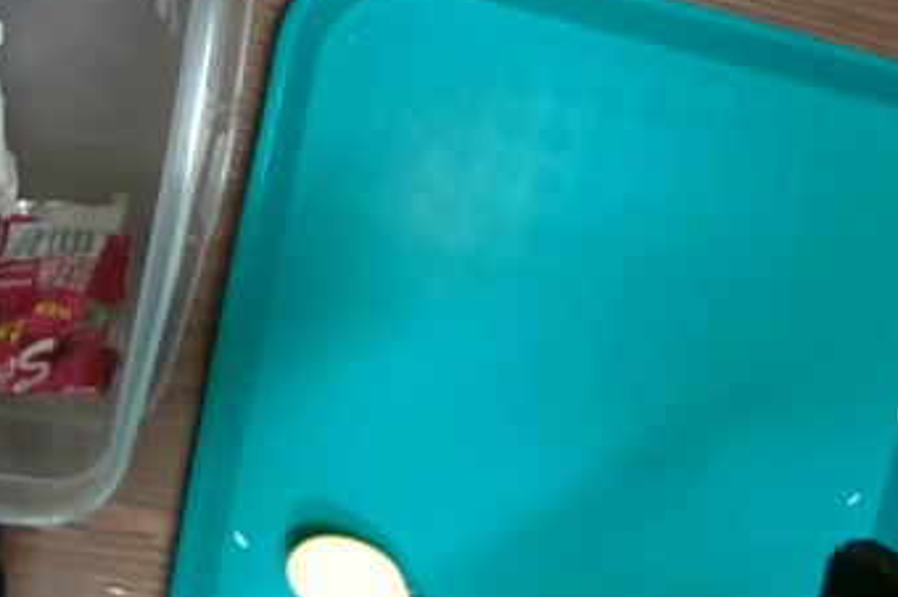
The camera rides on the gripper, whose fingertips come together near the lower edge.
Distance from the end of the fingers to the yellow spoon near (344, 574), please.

About 9.5 inches.

